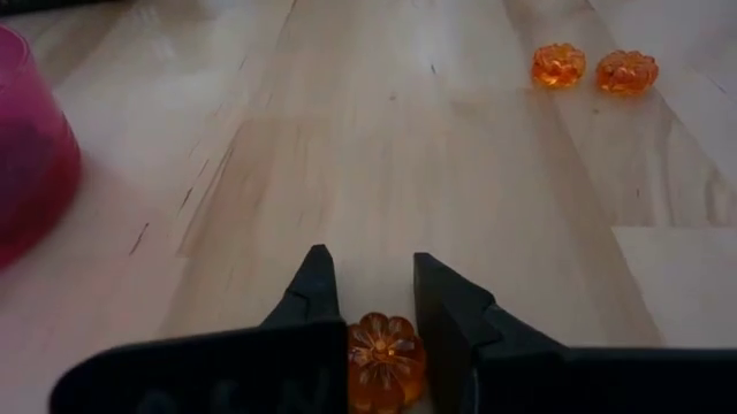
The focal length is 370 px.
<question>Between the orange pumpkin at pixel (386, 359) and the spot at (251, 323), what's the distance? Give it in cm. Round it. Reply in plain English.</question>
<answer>About 4 cm, straight-line.</answer>
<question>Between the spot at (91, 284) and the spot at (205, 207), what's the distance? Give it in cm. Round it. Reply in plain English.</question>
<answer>About 4 cm, straight-line.</answer>
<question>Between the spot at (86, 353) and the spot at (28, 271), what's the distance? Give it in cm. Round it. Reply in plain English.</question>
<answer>About 4 cm, straight-line.</answer>
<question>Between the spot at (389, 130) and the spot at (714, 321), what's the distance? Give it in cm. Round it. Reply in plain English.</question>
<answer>About 12 cm, straight-line.</answer>
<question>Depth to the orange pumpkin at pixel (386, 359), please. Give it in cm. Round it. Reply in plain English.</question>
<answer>The camera is 9 cm from the orange pumpkin at pixel (386, 359).</answer>
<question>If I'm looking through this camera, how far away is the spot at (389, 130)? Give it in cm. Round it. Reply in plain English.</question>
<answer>The camera is 15 cm from the spot at (389, 130).</answer>
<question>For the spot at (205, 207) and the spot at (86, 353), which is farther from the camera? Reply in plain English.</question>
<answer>Looks like the spot at (205, 207).</answer>
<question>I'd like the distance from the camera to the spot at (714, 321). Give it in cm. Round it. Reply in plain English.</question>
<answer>Around 10 cm.</answer>
